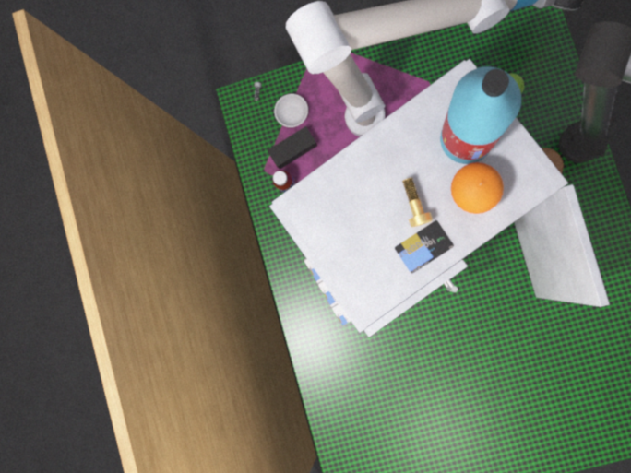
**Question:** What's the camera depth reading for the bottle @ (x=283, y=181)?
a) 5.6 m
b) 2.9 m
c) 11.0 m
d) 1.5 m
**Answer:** d

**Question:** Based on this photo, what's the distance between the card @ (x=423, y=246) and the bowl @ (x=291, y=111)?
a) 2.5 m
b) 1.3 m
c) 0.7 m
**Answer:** c

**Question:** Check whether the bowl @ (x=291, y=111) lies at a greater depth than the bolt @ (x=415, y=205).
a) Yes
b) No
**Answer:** a

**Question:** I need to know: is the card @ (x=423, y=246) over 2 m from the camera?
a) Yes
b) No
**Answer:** b

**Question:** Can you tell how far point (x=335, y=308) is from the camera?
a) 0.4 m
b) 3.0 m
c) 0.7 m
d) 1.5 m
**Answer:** d

